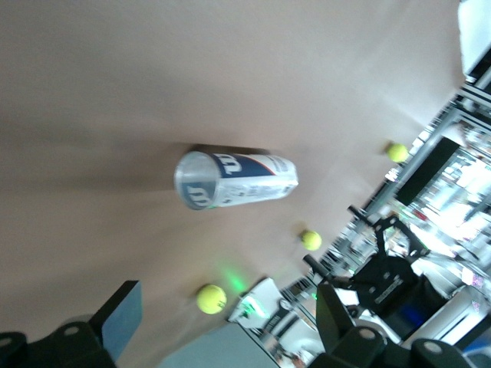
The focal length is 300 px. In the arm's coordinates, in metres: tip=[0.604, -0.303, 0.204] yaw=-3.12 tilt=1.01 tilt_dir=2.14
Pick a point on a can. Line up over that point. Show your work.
Can: at (210, 180)
Going straight down, the gripper lands at: (84, 119)
Error right in the picture ≈ 0.087 m
Error up in the picture ≈ -0.104 m
Picture right, in the arm's axes = (cos(yaw), sin(yaw)) = (cos(-3.12), sin(-3.12)) = (-1.000, -0.022)
Picture up, in the arm's axes = (-sin(yaw), cos(yaw)) = (0.022, -1.000)
Move = error right × picture right + error up × picture up = 0.087 × (-1.000, -0.022) + (-0.104) × (0.022, -1.000) = (-0.089, 0.102) m
Goal = tip + move = (0.604, -0.303) + (-0.089, 0.102) = (0.515, -0.201) m
Distance to move = √((-0.089)² + 0.102²) = 0.135 m
Lined up before moving (within 0.02 m)? 0.135 ≥ 0.02, so no
